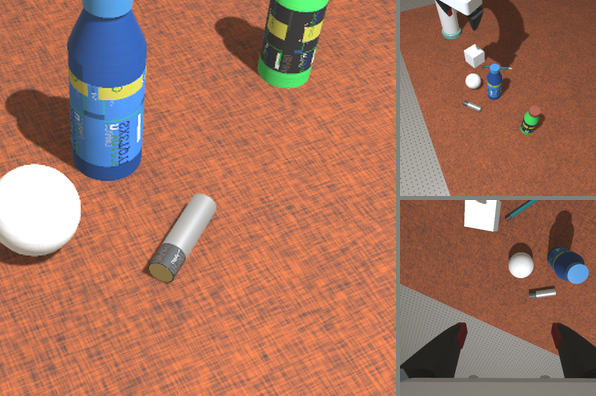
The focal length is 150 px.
Between the block at (482, 213) and the battery at (542, 293), the greater distance from the camera belongs to the battery.
The distance of the block at (482, 213) from the ball at (520, 264) is about twelve centimetres.
The scene depth at the pencil at (521, 208) is thirty-one centimetres.
From the viewpoint of this photo, the bottle at (567, 264) is twenty-three centimetres away.
